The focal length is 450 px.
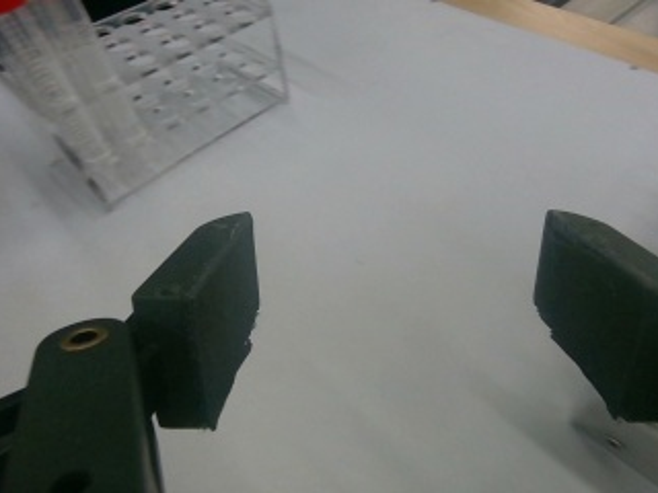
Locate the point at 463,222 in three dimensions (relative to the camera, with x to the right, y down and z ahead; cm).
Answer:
(7.8, -1.4, 25.4)

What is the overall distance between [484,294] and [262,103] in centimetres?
22.0

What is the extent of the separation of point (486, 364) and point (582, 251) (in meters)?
0.134

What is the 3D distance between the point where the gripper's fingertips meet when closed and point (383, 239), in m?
0.143

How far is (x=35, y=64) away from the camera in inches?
9.11

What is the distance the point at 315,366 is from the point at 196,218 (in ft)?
0.407

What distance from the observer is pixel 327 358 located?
21.2 centimetres

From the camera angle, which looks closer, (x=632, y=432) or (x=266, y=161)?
(x=632, y=432)

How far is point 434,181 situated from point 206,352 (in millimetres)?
227

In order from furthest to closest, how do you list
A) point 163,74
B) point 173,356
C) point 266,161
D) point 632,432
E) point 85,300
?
point 266,161, point 163,74, point 85,300, point 632,432, point 173,356

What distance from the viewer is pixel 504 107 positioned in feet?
1.039

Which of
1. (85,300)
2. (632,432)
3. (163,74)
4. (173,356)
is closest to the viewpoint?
(173,356)

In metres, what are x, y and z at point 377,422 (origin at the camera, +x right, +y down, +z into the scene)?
(0.021, 0.076, 0.191)

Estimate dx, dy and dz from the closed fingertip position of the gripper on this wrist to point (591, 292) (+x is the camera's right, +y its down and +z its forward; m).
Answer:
(0.031, 0.002, -0.032)

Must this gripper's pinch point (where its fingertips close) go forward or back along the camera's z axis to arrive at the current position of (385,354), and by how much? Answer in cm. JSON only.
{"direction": "forward", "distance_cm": 9.8}

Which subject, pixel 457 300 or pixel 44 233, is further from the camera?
pixel 44 233

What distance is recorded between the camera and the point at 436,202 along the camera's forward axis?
0.875ft

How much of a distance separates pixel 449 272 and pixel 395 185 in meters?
0.072

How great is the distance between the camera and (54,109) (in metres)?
0.246

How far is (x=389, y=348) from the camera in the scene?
21.1 cm

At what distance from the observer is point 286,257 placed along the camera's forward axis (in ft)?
0.828

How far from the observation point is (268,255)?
254 millimetres

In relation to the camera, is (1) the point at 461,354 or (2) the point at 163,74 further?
(2) the point at 163,74

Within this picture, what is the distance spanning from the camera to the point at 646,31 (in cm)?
164.6

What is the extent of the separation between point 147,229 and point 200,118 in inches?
3.35

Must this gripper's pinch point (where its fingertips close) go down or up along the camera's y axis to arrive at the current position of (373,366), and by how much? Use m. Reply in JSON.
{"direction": "down", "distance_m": 0.049}

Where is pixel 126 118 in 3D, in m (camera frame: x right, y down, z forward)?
(-0.118, -0.076, 0.273)
